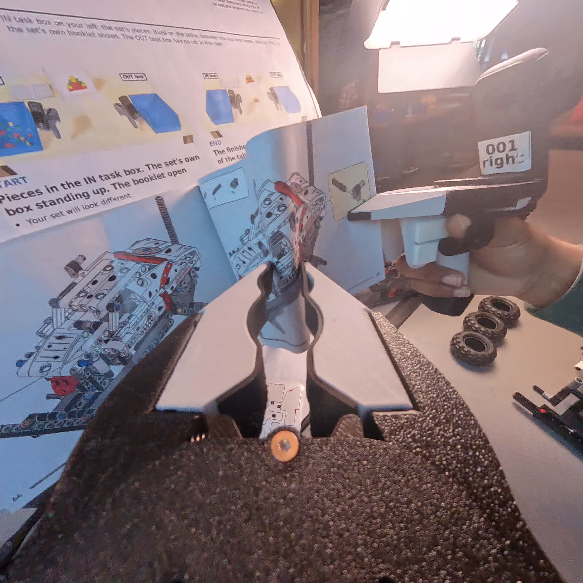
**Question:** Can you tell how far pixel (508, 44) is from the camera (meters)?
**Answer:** 0.376 meters

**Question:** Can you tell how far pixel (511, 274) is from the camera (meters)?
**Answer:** 0.217 meters

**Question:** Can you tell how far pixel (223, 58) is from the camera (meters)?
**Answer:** 0.205 meters

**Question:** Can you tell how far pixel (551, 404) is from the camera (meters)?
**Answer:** 0.309 meters

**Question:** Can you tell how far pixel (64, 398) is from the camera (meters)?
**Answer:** 0.141 meters

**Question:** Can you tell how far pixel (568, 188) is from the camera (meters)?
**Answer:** 0.781 meters

